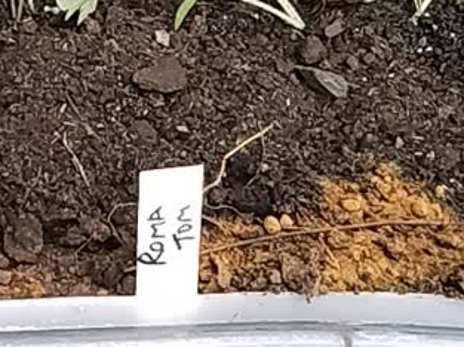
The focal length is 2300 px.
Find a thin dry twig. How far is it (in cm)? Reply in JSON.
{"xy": [347, 229], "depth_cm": 85.7}
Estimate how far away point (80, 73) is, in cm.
89.6
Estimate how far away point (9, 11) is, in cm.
91.9
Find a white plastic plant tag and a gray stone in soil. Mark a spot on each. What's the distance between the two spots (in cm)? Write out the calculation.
White plastic plant tag: at (169, 232), depth ≈ 82.8 cm
Gray stone in soil: at (162, 76), depth ≈ 89.4 cm
Gap across the image ≈ 5.6 cm
Depth gap = 89.4 − 82.8 = 6.6 cm
Total distance = √(gap across the image² + depth gap²) = √(5.6² + 6.6²) = 8.7 cm
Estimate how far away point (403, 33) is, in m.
0.919
